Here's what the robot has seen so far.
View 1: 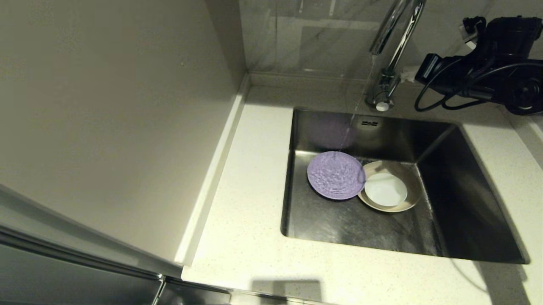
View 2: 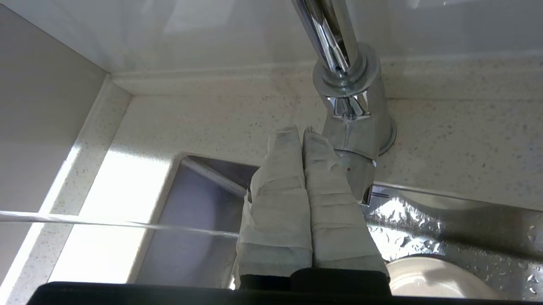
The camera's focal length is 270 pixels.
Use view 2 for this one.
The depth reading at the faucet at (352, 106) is 7.7 inches.
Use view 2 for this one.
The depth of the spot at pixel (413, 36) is 8.5 inches.
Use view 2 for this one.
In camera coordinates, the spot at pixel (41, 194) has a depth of 16.1 inches.
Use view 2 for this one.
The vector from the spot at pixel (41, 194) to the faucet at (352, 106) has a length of 18.4 inches.
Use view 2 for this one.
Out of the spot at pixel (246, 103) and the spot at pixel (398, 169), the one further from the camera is the spot at pixel (246, 103).
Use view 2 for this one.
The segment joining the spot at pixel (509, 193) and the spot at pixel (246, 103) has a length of 11.2 inches.
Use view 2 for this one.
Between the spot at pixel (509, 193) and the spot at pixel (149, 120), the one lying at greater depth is the spot at pixel (149, 120).
